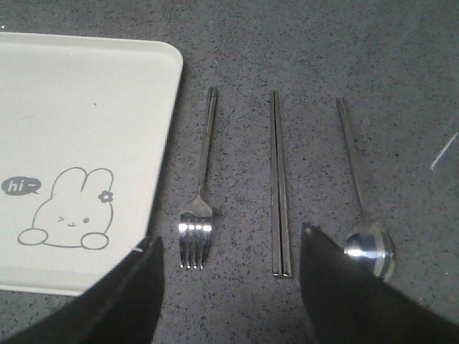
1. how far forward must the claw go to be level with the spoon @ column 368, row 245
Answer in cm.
13.2
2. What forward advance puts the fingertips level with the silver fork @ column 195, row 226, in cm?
14.2
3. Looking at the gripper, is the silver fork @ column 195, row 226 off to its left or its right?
left
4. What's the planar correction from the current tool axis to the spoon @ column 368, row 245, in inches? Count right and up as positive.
(4.0, -3.2)
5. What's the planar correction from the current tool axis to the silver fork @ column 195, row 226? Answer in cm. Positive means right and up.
(-2.9, -7.1)
